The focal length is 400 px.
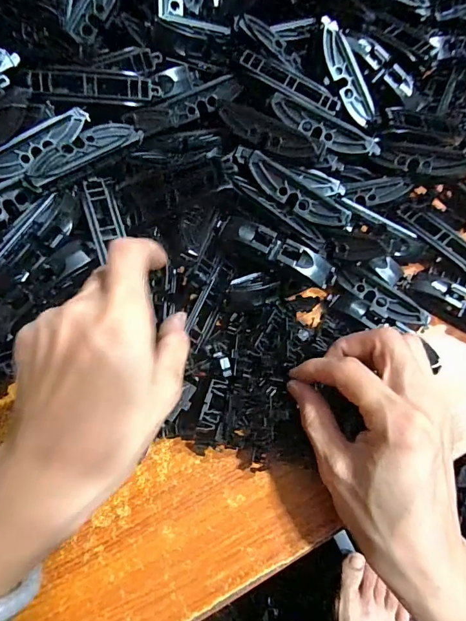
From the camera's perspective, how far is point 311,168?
27.4 centimetres

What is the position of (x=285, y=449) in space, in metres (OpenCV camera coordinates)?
(0.032, 0.085, 0.242)

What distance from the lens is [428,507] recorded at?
175 mm

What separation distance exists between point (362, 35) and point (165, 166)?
168 millimetres

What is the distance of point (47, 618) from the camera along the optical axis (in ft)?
0.69

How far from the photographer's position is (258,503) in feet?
0.76

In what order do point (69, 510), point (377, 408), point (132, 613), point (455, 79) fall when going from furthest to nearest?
1. point (455, 79)
2. point (132, 613)
3. point (377, 408)
4. point (69, 510)

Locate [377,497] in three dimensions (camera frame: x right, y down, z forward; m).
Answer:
(0.065, 0.084, 0.177)

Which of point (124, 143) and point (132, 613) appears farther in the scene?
point (124, 143)

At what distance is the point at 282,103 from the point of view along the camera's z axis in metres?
0.27

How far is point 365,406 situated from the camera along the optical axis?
186mm

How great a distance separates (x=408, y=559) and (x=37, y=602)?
0.20m

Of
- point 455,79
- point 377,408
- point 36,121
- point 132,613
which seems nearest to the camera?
point 377,408

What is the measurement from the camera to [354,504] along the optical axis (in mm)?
185

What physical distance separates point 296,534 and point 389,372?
107 millimetres

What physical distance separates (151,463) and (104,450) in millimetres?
89

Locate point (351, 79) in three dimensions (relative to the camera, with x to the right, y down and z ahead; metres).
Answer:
(0.082, -0.160, 0.276)

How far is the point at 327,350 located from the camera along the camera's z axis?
0.23 meters

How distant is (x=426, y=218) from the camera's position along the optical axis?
0.937ft

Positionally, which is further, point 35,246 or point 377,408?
point 35,246

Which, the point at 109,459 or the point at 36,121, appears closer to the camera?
the point at 109,459

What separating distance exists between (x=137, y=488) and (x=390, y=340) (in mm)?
170

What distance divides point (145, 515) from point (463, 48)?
42.9cm
